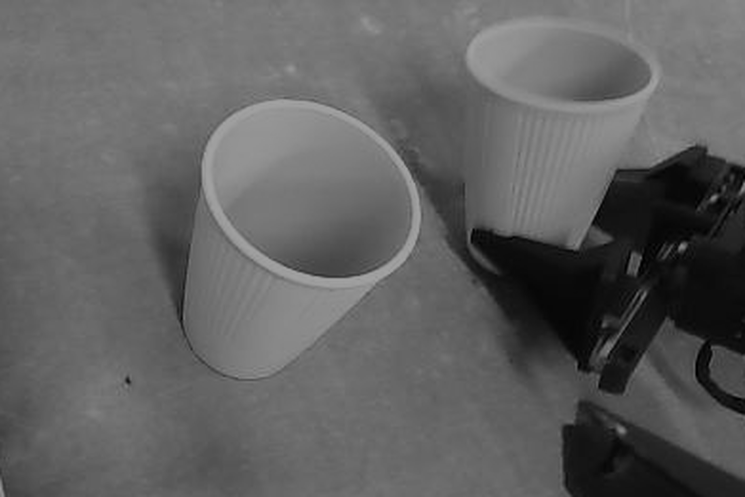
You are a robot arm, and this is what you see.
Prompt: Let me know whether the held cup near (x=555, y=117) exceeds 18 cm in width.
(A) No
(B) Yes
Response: A

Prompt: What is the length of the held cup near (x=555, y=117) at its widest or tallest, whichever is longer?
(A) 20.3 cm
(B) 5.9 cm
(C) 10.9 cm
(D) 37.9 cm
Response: C

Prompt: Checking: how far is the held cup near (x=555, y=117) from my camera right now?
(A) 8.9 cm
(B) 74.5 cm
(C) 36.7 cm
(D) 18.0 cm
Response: C

